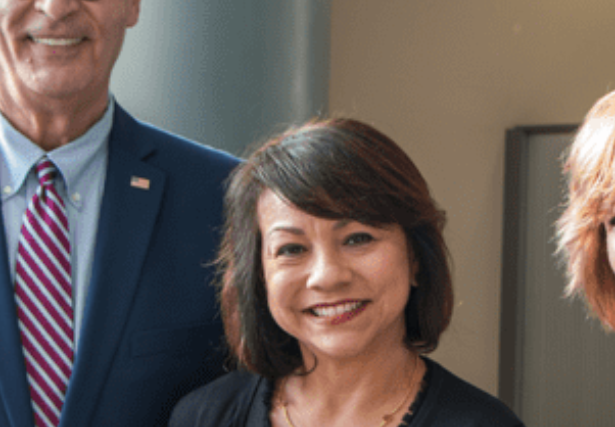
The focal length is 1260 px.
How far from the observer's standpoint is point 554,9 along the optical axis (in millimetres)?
4662

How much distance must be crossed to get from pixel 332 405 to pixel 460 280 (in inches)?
108

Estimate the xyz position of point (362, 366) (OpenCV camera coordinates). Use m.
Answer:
(0.08, 0.21, 1.72)

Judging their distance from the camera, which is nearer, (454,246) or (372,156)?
(372,156)

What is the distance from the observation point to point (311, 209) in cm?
165

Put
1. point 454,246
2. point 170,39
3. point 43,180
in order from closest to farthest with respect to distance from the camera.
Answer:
point 43,180, point 170,39, point 454,246

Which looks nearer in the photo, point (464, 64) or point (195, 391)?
point (195, 391)

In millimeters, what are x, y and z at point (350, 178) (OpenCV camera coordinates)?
(56, -45, 1644)

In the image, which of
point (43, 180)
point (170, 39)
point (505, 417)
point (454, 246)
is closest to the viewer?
point (505, 417)

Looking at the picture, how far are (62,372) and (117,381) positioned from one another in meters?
0.08

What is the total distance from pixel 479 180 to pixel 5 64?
9.16 ft

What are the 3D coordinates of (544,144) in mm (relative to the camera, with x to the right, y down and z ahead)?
(835, -244, 4417)

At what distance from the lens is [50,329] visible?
185 cm

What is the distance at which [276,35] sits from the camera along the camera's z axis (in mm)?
3080

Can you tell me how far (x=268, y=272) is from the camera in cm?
171

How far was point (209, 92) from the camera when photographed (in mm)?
2980

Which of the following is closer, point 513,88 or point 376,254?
point 376,254

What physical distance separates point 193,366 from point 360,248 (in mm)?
397

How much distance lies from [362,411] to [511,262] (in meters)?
2.82

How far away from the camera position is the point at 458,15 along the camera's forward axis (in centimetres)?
450

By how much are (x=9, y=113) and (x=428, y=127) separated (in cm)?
265

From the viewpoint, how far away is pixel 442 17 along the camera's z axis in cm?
448

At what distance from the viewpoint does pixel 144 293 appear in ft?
6.19
